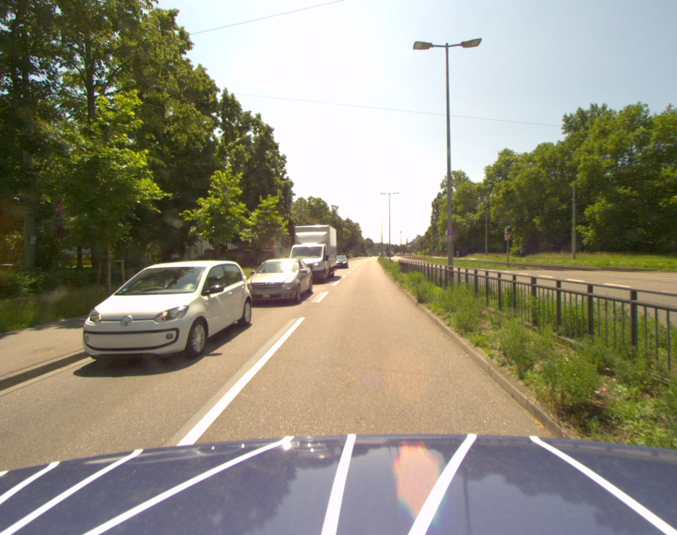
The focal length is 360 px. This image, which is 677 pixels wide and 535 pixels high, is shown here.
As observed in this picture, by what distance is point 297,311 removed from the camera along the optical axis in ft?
34.4

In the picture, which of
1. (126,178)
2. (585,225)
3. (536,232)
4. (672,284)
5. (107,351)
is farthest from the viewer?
(536,232)

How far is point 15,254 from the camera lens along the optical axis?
600 inches

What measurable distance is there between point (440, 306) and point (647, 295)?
10195 millimetres

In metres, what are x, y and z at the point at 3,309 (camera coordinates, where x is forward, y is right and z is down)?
(8.67, -7.82, 0.97)

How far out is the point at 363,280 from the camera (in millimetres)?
21128

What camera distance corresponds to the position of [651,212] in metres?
47.1

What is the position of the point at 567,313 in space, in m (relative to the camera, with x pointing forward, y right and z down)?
(5.19, 3.41, 0.68)

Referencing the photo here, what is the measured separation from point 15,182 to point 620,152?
7282 centimetres

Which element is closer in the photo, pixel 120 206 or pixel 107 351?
pixel 107 351

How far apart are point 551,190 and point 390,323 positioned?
64.2 metres

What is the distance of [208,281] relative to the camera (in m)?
6.55

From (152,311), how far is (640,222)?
6402 centimetres

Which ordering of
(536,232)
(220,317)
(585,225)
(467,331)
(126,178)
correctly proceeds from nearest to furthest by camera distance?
(467,331), (220,317), (126,178), (585,225), (536,232)

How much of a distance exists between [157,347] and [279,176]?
3814cm

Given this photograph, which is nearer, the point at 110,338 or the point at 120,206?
the point at 110,338

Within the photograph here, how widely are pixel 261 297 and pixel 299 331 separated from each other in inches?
134

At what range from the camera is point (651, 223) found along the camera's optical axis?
4775 centimetres

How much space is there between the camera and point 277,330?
26.3 ft

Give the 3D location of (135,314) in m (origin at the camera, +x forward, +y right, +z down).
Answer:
(5.36, -2.96, 0.68)

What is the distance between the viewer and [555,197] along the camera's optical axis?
189 feet

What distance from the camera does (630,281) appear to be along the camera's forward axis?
1676 centimetres
